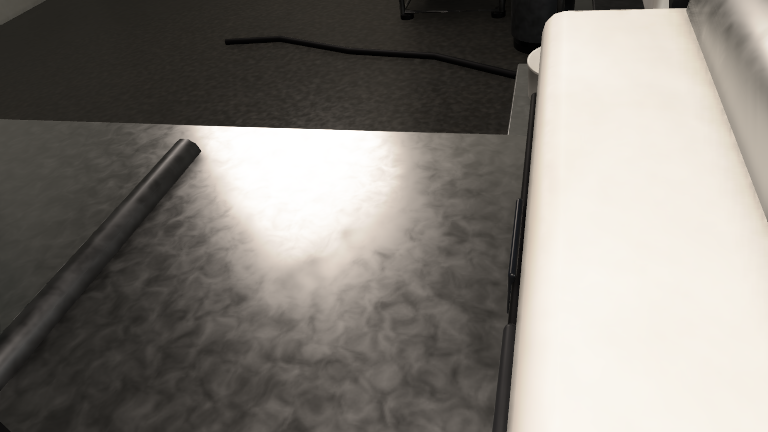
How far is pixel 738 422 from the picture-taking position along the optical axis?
44.5 cm

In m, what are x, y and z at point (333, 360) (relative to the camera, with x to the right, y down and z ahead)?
(-0.107, 0.306, 1.205)

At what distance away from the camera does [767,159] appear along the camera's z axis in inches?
24.81

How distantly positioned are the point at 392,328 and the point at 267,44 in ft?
13.547

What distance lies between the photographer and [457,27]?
4.679m

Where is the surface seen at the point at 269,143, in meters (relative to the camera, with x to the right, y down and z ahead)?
(-0.384, -0.243, 1.913)

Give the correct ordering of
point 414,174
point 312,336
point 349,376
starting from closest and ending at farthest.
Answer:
point 349,376 < point 312,336 < point 414,174

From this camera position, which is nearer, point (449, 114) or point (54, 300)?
point (54, 300)

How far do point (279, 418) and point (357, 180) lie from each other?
77.5 centimetres

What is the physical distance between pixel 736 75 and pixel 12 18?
24.388 ft

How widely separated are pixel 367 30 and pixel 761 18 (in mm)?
4339

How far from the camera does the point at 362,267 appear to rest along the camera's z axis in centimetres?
140.9

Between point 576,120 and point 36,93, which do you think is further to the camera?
point 36,93

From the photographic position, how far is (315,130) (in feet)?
6.377

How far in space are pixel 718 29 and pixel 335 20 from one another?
4599mm

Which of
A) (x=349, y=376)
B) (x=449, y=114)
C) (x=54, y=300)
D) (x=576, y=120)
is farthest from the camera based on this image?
(x=449, y=114)

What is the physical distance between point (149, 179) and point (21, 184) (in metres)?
0.514

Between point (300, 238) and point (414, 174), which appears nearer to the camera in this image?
point (300, 238)

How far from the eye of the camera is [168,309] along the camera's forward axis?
137.6cm

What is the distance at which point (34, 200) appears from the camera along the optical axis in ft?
5.947

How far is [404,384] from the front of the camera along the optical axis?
3.743ft

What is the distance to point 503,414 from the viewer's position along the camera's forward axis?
613 mm

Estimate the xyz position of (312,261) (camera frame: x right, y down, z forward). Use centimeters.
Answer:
(-18.1, 11.5, 144.7)
